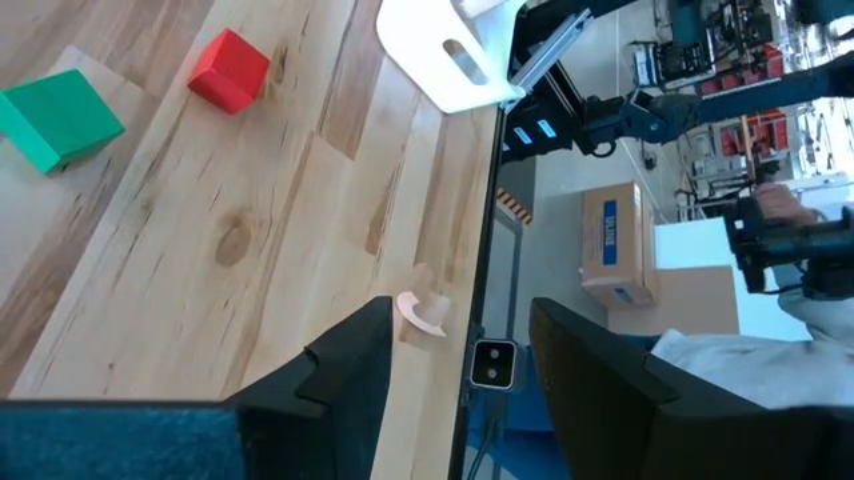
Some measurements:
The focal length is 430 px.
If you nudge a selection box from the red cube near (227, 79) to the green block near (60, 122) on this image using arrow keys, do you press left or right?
left
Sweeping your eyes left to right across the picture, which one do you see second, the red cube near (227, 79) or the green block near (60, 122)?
the red cube
